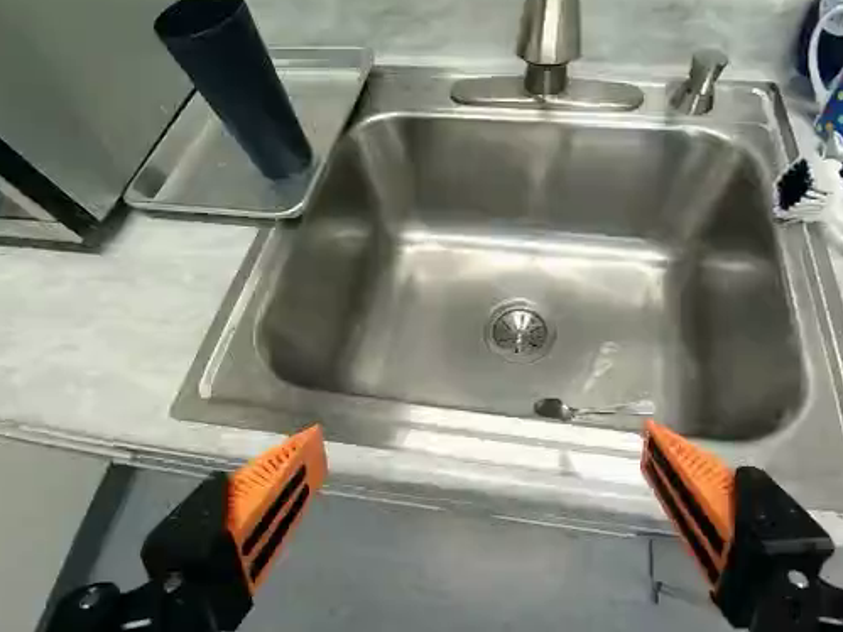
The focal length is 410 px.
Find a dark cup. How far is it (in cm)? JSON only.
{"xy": [212, 34], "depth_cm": 35.2}
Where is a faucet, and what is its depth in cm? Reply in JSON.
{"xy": [549, 34], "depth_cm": 30.1}
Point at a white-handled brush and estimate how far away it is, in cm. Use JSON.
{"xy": [811, 186], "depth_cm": 39.1}
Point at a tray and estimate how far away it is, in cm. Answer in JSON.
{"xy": [196, 173], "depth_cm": 52.1}
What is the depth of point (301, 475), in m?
0.16
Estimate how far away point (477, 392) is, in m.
0.59
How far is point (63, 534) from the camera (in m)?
1.05
